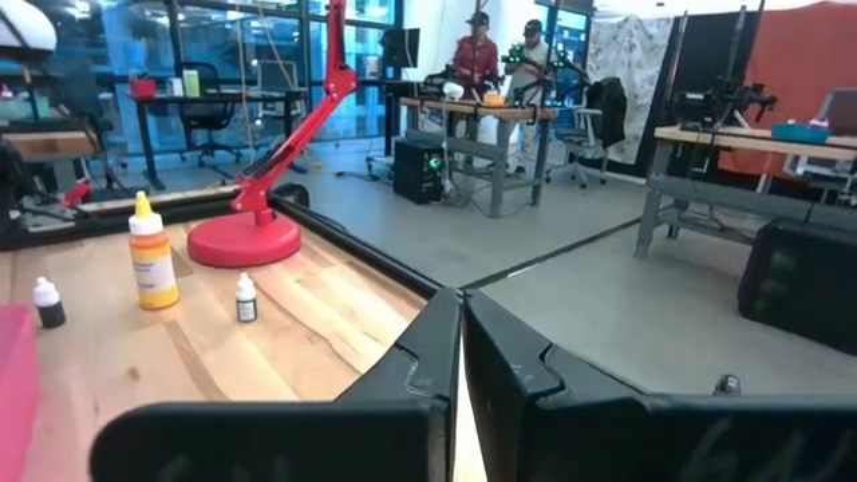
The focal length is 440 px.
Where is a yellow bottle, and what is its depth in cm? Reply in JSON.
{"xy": [150, 240], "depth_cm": 42.7}
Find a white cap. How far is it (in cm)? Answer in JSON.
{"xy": [46, 295], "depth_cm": 40.1}
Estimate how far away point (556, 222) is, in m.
3.047
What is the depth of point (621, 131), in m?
3.723
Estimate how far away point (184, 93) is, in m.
3.255
